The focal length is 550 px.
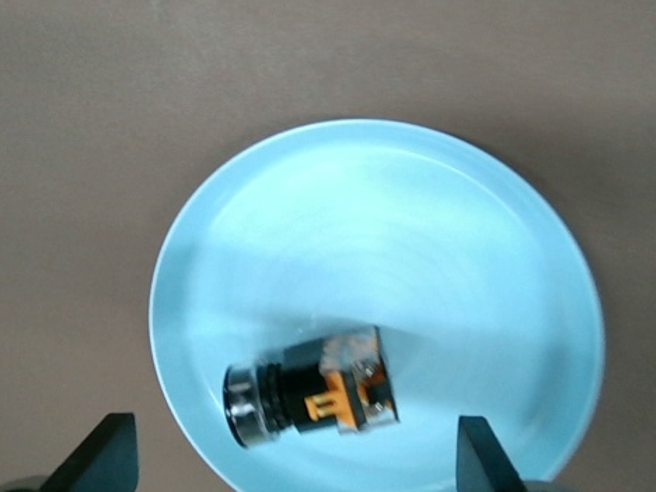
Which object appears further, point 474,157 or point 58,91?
point 58,91

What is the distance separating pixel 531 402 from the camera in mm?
224

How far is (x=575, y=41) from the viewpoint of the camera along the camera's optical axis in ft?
0.646

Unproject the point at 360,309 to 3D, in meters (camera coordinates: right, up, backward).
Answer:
(0.014, -0.027, -0.233)

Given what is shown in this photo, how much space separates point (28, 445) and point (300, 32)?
25.5 centimetres

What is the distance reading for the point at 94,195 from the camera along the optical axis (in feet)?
0.817

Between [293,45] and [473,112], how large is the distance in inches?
2.99

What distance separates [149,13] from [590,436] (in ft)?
0.848

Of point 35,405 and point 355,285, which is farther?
point 35,405

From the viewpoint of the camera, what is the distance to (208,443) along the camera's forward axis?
0.248 meters

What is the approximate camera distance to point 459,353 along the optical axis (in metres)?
0.229

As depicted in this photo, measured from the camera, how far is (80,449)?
12.8 cm

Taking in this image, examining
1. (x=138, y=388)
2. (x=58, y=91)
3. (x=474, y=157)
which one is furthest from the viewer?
(x=138, y=388)

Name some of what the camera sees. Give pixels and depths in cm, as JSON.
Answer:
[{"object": "light blue plate", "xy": [467, 248], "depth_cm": 21.5}, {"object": "orange switch", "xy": [313, 401], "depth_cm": 20.9}]

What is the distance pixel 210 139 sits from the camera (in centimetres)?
23.2

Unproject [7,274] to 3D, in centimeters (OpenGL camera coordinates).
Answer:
(-15.9, -1.4, -26.8)

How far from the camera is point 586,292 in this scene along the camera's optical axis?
201 millimetres

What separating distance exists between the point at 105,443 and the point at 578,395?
171mm
